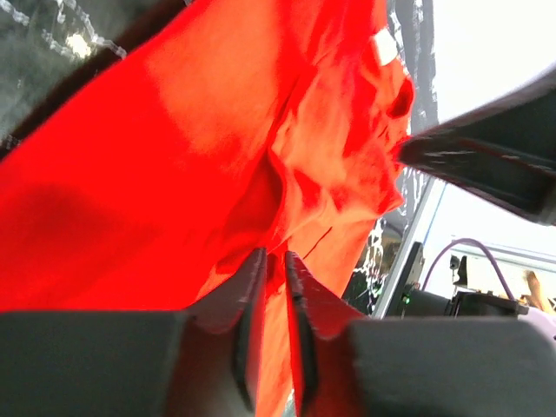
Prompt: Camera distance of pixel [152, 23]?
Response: 12.7 cm

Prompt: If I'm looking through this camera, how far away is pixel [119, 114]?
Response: 11.4 cm

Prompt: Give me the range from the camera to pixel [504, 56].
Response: 45.5 cm

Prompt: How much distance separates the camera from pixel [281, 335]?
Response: 23.7 cm

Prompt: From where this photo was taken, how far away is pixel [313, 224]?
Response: 23.0 cm

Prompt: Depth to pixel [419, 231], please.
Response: 53.0 cm

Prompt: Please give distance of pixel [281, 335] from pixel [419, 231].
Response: 37.0 cm

